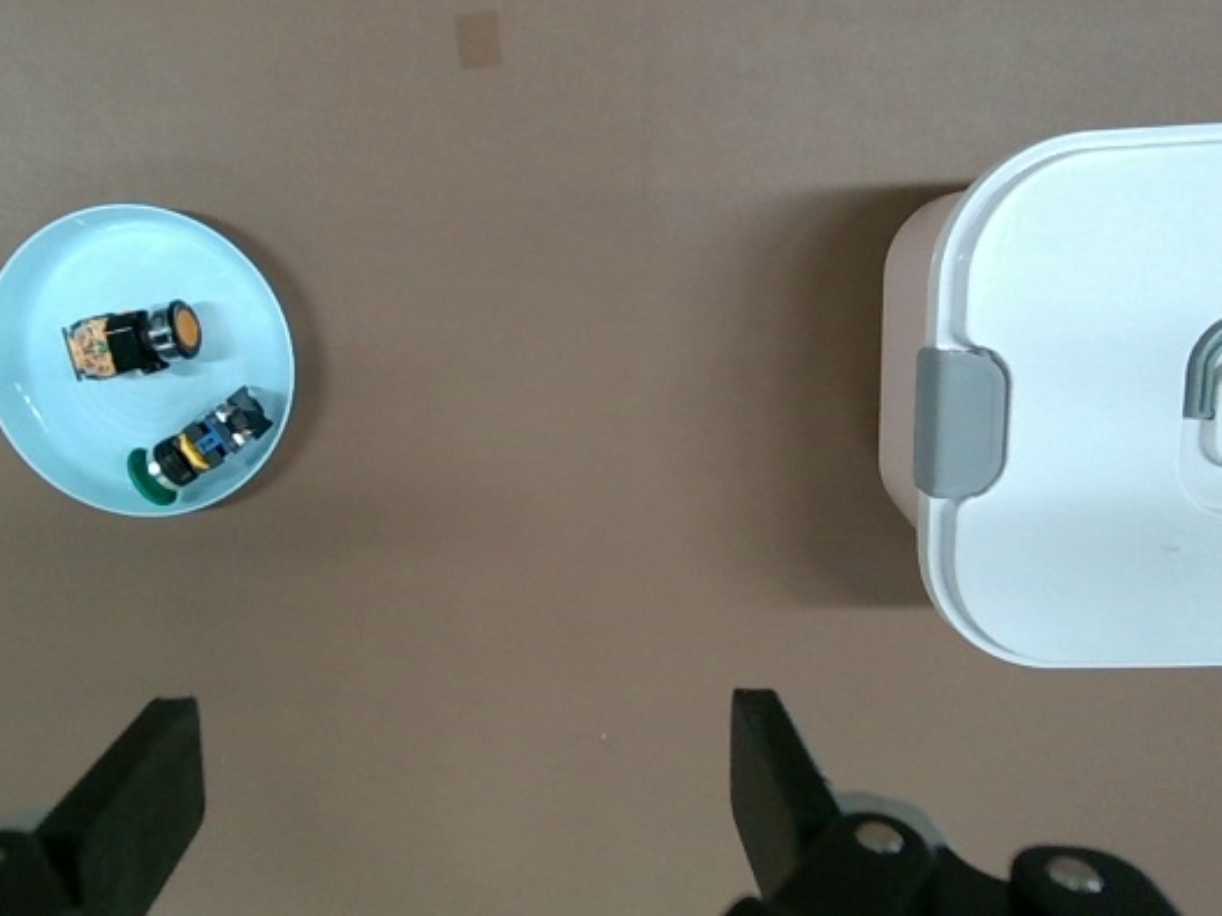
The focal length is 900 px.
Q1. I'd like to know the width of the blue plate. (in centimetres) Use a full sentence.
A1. The true width of the blue plate is 18.6cm.

